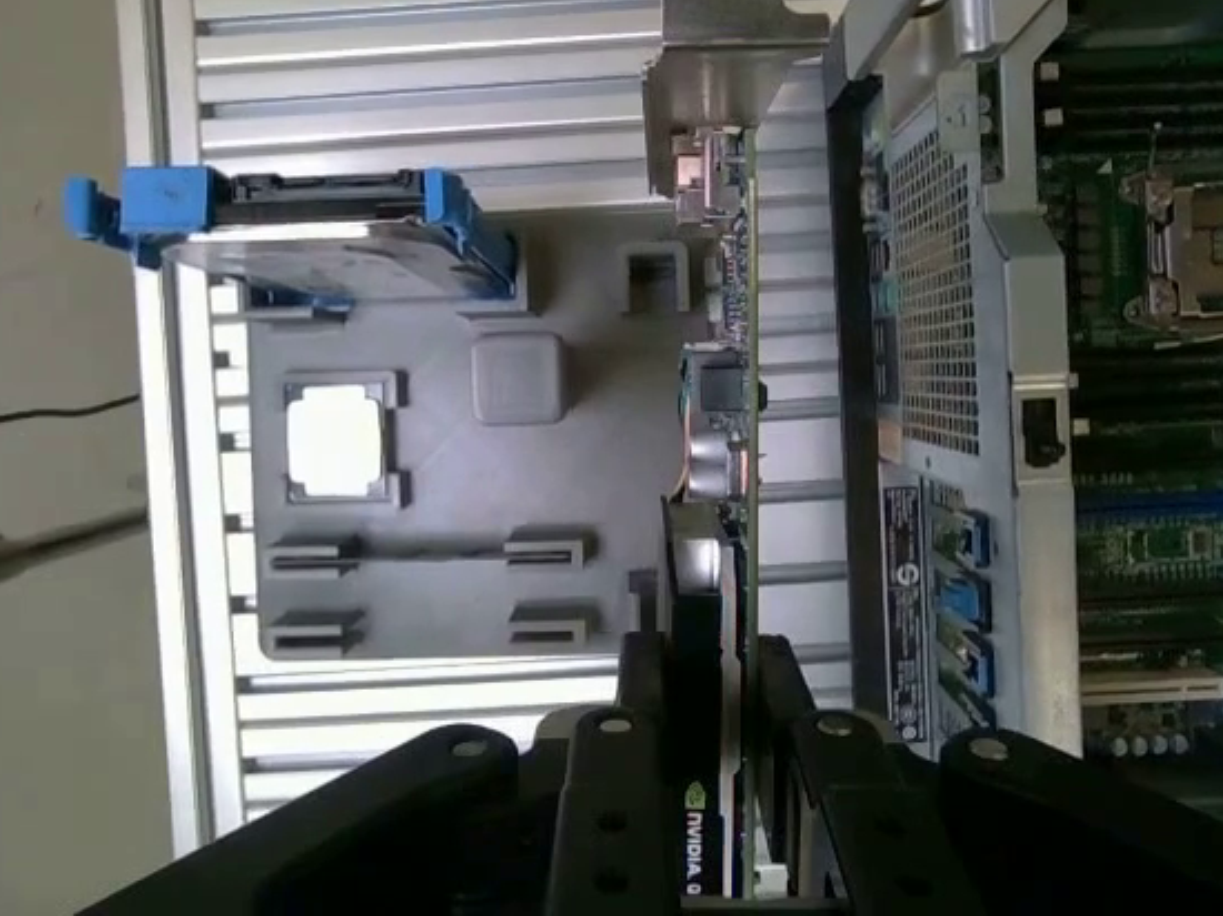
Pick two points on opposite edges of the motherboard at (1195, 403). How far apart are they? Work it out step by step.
Real size ≈ 31.9 cm
Endpoints: (1195, 47), (1195, 757)
Size in pixels = 757 - 47 = 710 px
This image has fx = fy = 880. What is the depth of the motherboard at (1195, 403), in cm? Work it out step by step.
Depth = focal length * real size / size in pixels = 880 * 31.9 / 710 = 39.5 cm
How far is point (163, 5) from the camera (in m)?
0.42
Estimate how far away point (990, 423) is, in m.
0.26
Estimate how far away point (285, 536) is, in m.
0.41
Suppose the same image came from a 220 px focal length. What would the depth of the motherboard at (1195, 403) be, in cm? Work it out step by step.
Depth = focal length * real size / size in pixels = 220 * 31.9 / 710 = 9.9 cm
